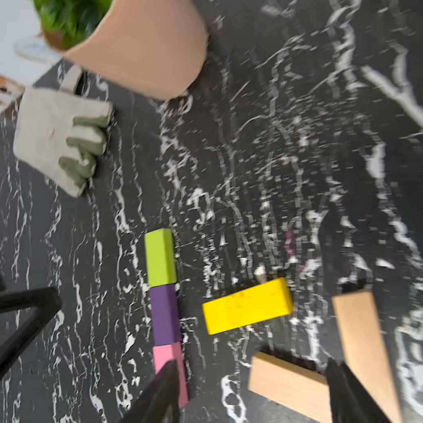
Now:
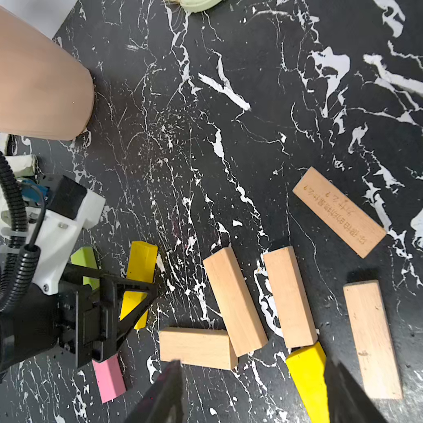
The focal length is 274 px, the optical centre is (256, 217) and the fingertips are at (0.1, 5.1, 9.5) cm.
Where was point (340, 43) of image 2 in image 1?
out of view
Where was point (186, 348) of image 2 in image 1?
[289, 389]
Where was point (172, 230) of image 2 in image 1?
[286, 243]
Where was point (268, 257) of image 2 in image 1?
out of view
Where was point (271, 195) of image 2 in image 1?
out of view
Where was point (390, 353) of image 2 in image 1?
out of view
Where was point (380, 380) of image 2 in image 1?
out of view
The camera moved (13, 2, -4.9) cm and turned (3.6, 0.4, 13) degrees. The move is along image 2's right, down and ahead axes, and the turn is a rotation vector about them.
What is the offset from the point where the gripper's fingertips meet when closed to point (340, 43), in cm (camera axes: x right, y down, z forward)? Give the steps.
In image 1: out of view, so can't triangulate
Depth by eye ≈ 23.0 cm
Right of the camera ≈ 7.1 cm
Down from the camera ≈ -13.7 cm
Offset = (right, down, depth) − fingertips = (7.1, -13.7, 23.0) − (0.1, 5.1, 9.5) = (7.0, -18.8, 13.5) cm
Between the fingers? no
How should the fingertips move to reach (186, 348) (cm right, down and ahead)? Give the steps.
In image 1: (289, 389)
Lens distortion: small
Without the rotation = (289, 389) rotated by (-3.6, -0.4, -13) degrees = (330, 401)
Disparity in x = 330 − 186 = 144 px
Pixels from centre = 330 − 256 = 74 px
Depth = (focal length × move right − pixels from centre × move ahead) / disparity = (274 × 13 − 74 × (-4.9)) / 144 = (3562 − (-362.6)) / 144 = 3924.6 / 144 = 27.3 cm
Right of the camera ≈ -6.9 cm
Down from the camera ≈ 12.1 cm
Offset = (right, down, depth) − fingertips = (-6.9, 12.1, 27.3) − (0.1, 5.1, 9.5) = (-7.0, 7.0, 17.8) cm
Between the fingers? no
